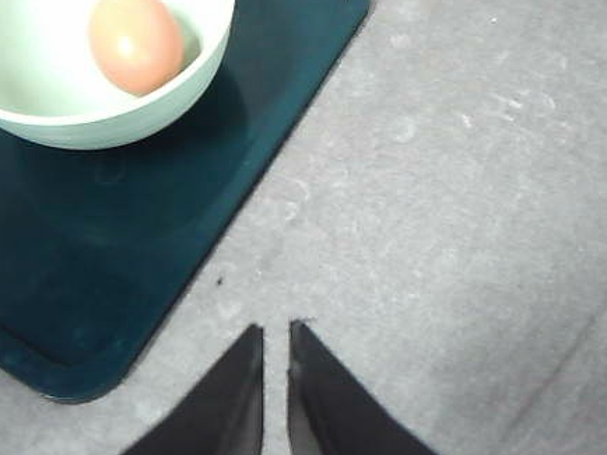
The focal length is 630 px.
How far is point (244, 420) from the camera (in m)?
0.089
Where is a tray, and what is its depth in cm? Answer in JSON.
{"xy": [97, 263], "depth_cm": 27.6}
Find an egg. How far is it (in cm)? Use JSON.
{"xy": [134, 41], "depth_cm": 28.3}
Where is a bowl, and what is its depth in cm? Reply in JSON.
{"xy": [27, 67], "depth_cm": 30.8}
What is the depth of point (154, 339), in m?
0.264
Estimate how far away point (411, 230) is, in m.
0.286
